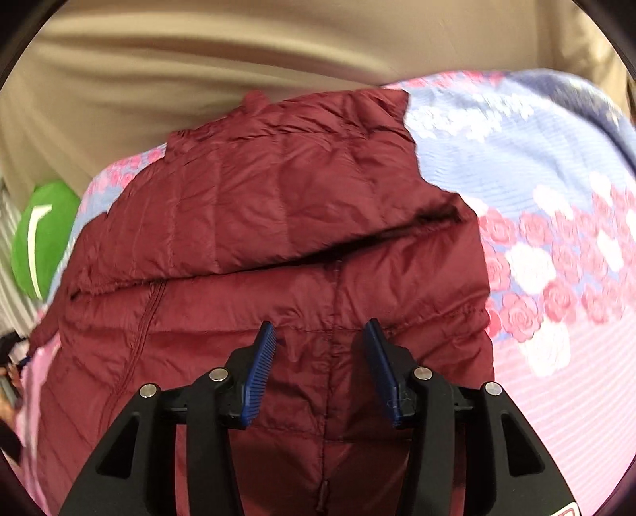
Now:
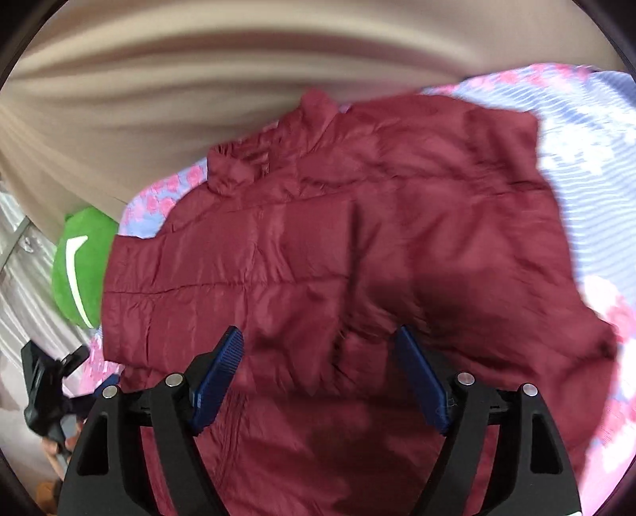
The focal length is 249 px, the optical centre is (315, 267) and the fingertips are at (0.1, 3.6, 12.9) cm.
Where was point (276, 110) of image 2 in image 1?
[224, 106]
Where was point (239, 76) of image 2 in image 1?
[206, 74]
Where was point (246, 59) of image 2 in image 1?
[212, 64]
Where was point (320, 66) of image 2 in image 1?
[262, 73]
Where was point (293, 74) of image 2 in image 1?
[242, 78]
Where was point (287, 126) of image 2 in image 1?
[232, 116]
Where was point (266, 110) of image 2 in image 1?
[217, 105]
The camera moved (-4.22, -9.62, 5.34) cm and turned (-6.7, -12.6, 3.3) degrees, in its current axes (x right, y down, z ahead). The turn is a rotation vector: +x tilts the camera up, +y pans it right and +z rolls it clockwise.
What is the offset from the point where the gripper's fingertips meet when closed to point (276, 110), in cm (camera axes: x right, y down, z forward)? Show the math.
In image 1: (224, 106)
Lens distortion: too large to triangulate
Depth ≈ 25.1 cm
Right of the camera ≈ -4.8 cm
Down from the camera ≈ -18.8 cm
From the fingertips = (right, down, depth) − fingertips = (-4.8, -18.8, 25.1) − (0.1, 3.6, 12.9) = (-4.9, -22.4, 12.2) cm
Between the fingers? no
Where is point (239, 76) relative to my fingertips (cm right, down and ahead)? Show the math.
In image 1: (206, 74)
Lens distortion: too large to triangulate
Depth ≈ 19.8 cm
Right of the camera ≈ -8.2 cm
Down from the camera ≈ -20.6 cm
From the fingertips = (right, down, depth) − fingertips = (-8.2, -20.6, 19.8) − (0.1, 3.6, 12.9) = (-8.3, -24.2, 6.9) cm
Between the fingers? no
